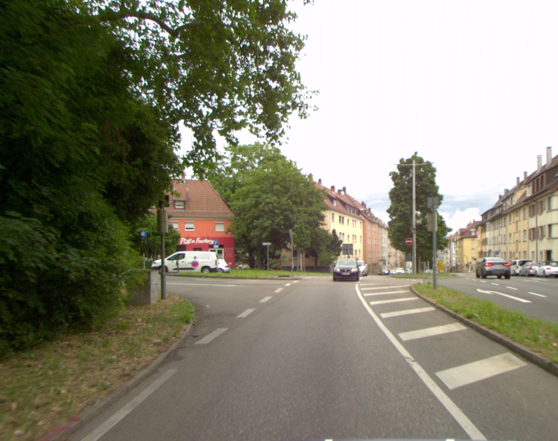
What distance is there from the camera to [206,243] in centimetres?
4499

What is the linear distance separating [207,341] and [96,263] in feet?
8.57

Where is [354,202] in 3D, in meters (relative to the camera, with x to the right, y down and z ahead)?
(16.70, -3.74, 77.01)

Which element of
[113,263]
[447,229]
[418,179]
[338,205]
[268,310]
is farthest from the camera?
[338,205]

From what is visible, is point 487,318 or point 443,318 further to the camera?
point 443,318

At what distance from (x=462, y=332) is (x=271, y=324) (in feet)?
14.7

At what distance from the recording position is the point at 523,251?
46101 mm

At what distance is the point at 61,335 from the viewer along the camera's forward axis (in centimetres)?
656

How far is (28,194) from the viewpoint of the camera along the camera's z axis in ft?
22.0

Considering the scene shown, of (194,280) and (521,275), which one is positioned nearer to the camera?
(194,280)

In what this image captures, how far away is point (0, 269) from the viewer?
4.84m

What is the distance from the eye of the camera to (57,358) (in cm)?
593

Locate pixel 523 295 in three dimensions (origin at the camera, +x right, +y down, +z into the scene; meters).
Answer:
(10.41, 3.14, 13.71)

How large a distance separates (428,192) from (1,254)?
32.9 metres

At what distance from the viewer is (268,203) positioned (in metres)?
41.3

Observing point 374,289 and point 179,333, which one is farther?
point 374,289

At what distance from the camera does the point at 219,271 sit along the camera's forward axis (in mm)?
27547

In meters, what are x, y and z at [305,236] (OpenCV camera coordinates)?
(2.98, 1.72, 37.92)

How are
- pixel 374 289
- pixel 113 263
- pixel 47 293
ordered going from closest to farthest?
pixel 47 293 < pixel 113 263 < pixel 374 289

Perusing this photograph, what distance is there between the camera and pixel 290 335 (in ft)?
24.9

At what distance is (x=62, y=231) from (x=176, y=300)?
7857mm

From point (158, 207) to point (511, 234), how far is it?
56881mm

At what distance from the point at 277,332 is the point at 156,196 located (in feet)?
25.3
